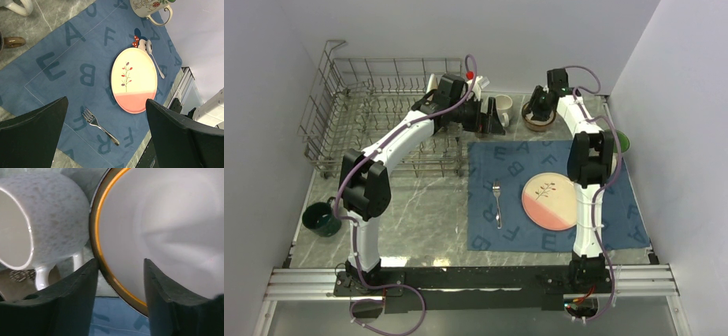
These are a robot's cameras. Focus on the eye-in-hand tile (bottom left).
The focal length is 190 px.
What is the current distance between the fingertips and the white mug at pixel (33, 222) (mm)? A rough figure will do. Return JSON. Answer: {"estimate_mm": 75}
